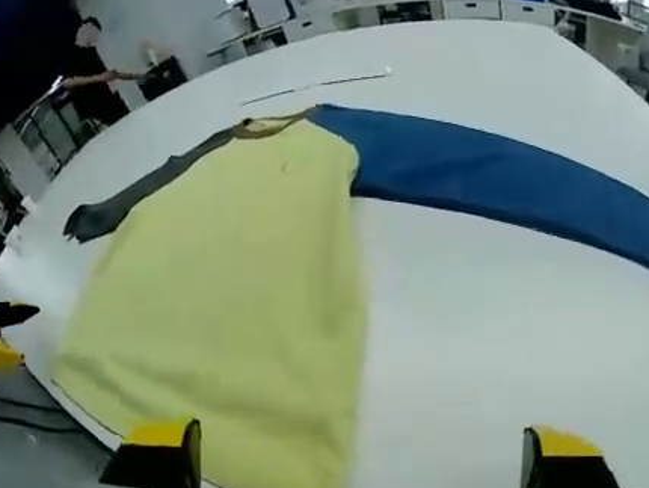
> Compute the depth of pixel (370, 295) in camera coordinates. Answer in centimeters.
around 19.6 cm
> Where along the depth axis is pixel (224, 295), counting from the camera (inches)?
around 9.1 in
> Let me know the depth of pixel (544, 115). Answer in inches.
around 11.4 in
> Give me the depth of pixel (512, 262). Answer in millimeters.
around 180 mm
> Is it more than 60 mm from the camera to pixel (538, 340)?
yes
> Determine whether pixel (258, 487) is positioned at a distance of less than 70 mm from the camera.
no
